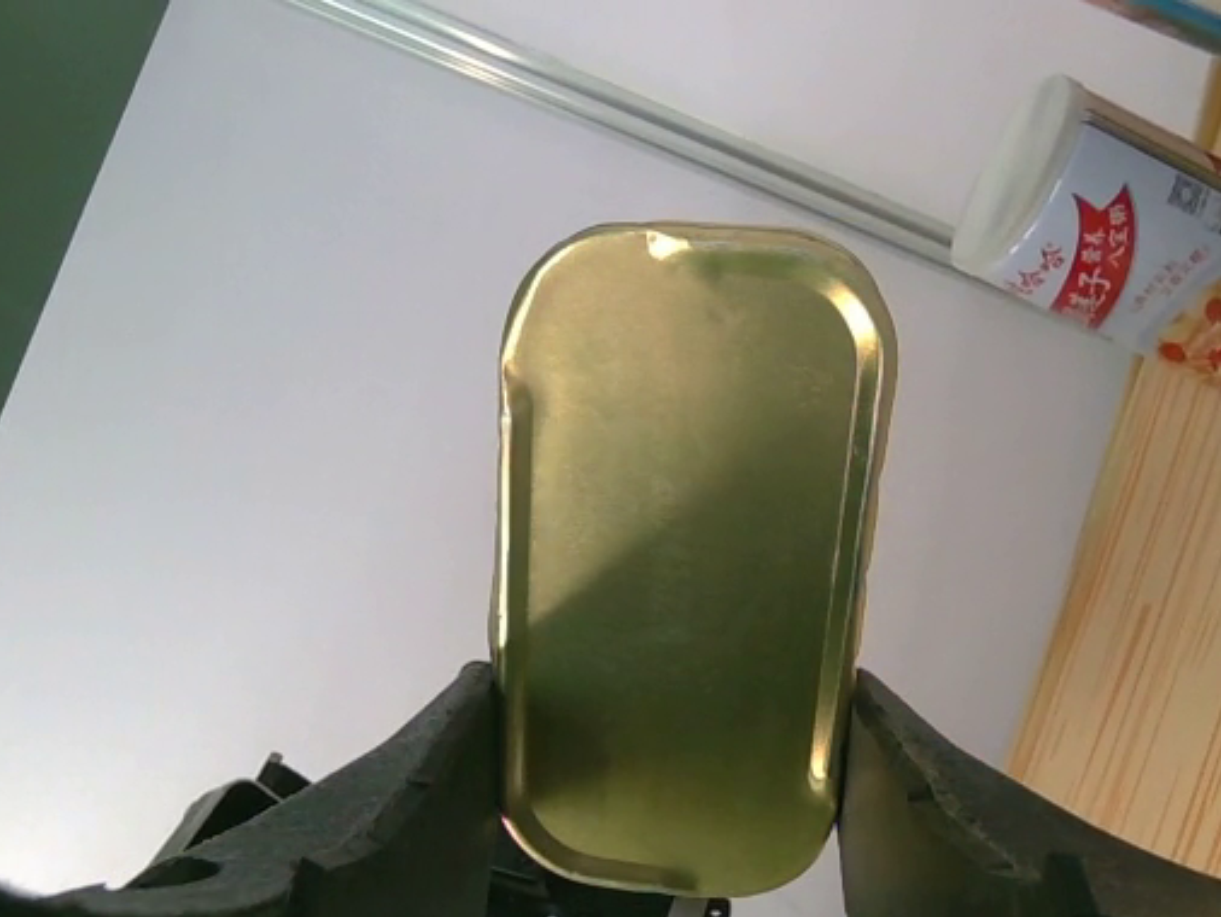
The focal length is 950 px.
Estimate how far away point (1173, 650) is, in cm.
32.7
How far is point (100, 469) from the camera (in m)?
0.739
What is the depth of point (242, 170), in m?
0.780
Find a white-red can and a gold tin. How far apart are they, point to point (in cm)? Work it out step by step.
White-red can: at (1101, 218), depth ≈ 29.3 cm
Gold tin: at (700, 372), depth ≈ 11.4 cm
Difference across the image ≈ 15.6 cm
Depth difference = 29.3 - 11.4 = 17.9 cm
Total distance = sqrt(difference across the image^2 + depth difference^2) = sqrt(15.6^2 + 17.9^2) = 23.7 cm
